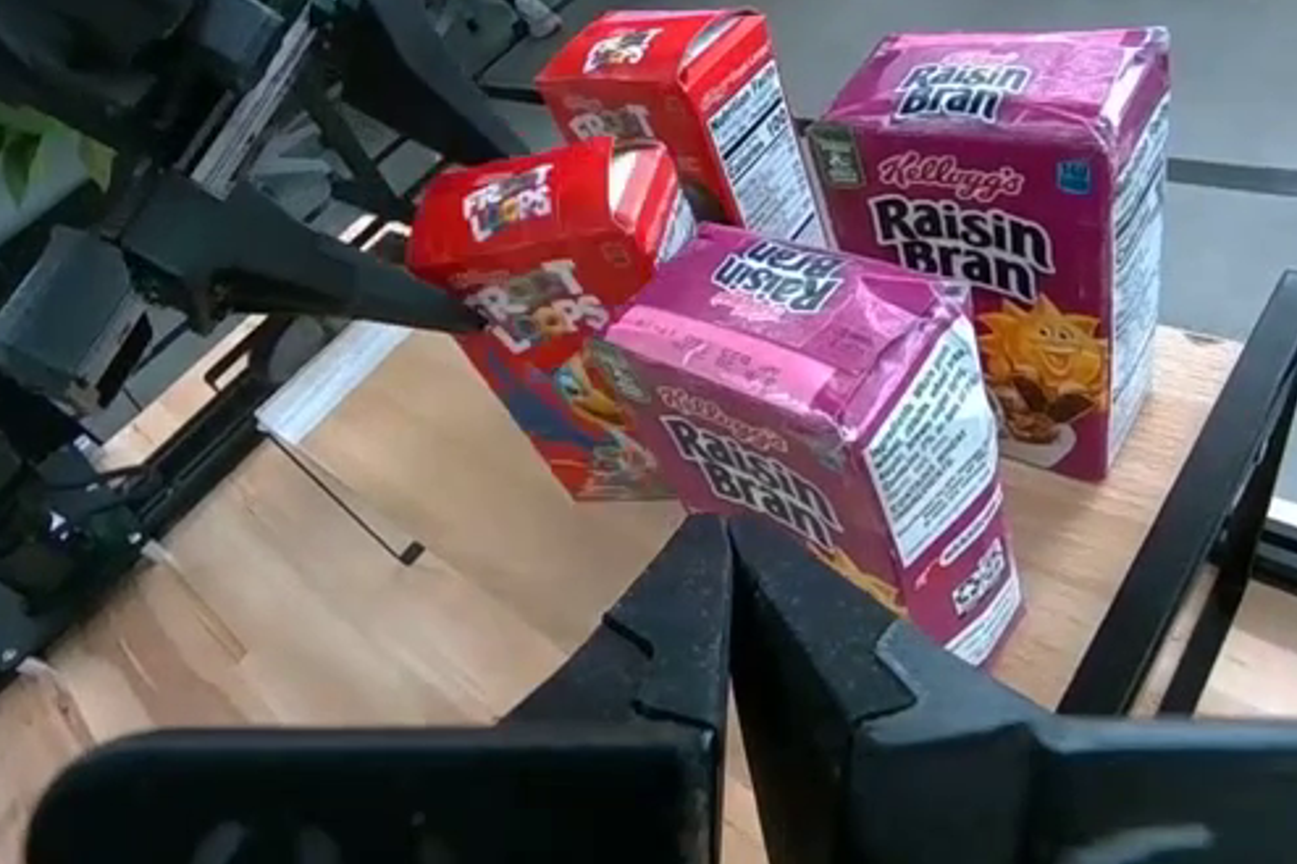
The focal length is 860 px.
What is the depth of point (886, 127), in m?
0.201
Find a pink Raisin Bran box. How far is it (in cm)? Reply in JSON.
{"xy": [788, 361], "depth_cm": 15.7}
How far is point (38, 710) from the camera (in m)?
0.579
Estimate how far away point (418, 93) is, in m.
0.250
